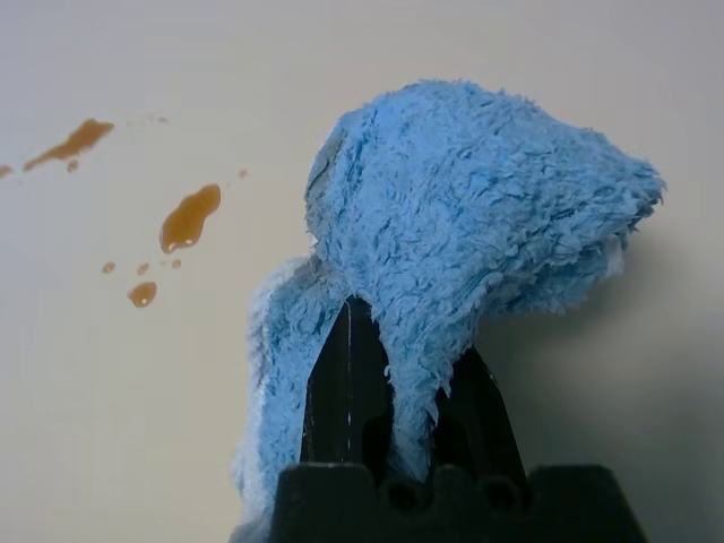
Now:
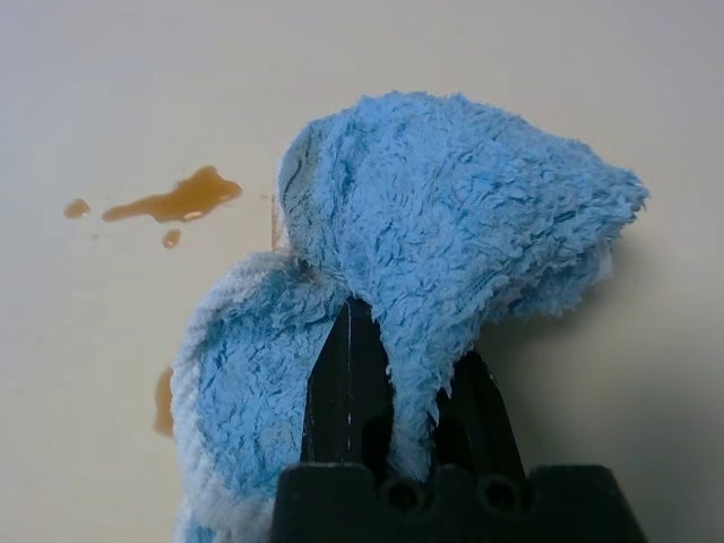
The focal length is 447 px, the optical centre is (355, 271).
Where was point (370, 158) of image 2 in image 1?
moved
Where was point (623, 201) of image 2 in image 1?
moved
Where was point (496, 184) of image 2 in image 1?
moved
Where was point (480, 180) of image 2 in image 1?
moved
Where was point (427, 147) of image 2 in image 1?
moved
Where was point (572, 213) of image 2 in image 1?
moved
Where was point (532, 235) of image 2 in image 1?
moved
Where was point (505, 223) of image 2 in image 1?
moved
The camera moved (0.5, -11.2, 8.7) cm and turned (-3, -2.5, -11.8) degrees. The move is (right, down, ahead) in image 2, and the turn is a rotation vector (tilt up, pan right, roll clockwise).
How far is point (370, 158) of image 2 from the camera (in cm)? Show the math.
Match in image 1: it moved, so can't triangulate
Depth ≈ 10.9 cm
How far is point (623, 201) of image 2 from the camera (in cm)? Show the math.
Match in image 1: it moved, so can't triangulate
Depth ≈ 9.4 cm
